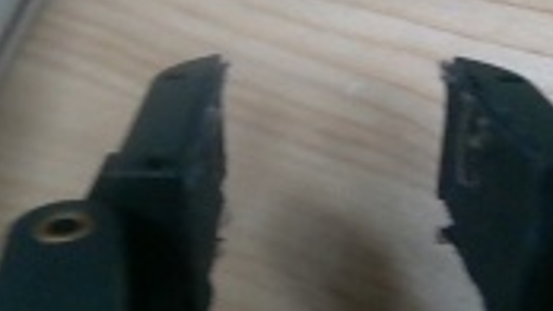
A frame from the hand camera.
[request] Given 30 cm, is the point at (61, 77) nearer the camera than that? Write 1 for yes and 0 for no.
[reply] 1
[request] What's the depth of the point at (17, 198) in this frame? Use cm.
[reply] Close to 13.3 cm.
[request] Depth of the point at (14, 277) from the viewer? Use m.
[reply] Approximately 0.063 m.
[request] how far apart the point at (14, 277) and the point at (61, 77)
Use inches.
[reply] Roughly 3.4 in in a straight line.
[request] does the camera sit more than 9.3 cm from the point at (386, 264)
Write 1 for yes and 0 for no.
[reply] 1
